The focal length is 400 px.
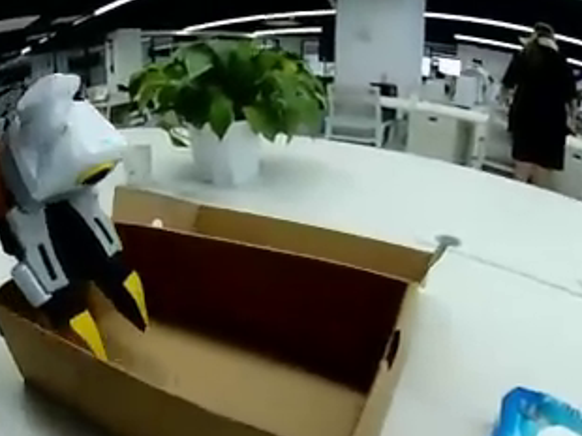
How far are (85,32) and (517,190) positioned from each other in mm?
6567

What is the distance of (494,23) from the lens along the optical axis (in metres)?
5.117

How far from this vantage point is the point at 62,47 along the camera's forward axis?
522.7 cm

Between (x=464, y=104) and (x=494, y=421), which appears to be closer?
(x=494, y=421)

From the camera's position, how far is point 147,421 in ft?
0.625

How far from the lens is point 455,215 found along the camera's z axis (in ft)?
2.200

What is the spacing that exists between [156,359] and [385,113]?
348.3 cm

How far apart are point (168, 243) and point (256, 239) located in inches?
5.83

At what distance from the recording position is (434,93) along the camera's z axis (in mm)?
5120

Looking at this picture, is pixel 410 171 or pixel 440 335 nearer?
pixel 440 335

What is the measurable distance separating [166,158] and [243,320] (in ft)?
2.713

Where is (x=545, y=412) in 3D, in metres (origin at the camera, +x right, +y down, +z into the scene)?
(0.177, 0.123, 0.208)

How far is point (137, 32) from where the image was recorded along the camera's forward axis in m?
5.609

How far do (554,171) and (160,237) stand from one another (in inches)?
117.75

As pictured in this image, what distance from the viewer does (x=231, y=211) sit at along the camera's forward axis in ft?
1.628

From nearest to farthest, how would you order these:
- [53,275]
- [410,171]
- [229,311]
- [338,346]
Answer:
1. [53,275]
2. [338,346]
3. [229,311]
4. [410,171]

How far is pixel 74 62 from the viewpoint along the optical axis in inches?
212.19

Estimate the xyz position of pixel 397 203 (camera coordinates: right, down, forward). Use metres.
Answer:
(0.191, -0.029, 0.706)

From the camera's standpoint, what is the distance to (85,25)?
528.6cm

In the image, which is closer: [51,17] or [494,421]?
[494,421]

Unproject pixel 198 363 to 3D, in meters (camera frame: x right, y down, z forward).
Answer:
(-0.077, 0.118, 0.305)

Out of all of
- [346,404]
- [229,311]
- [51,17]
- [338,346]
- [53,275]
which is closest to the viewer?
[53,275]

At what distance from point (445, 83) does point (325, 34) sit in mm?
1931
